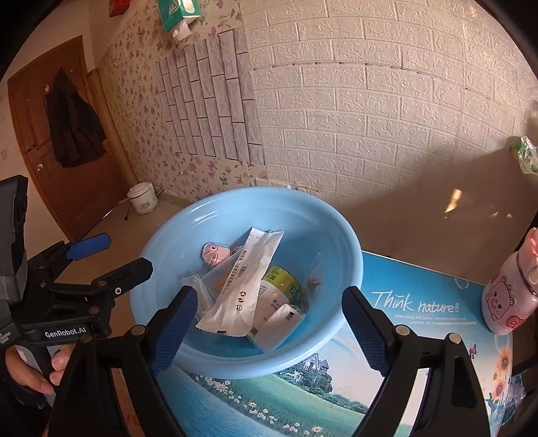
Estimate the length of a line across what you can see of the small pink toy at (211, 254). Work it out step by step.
Real size: about 3.7 cm
Endpoints: (204, 260), (224, 246)
Size in pixels = sqrt((224 - 204)^2 + (260 - 246)^2) = 24 px
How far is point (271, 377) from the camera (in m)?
0.187
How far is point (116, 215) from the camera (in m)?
1.619
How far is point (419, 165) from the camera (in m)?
0.481
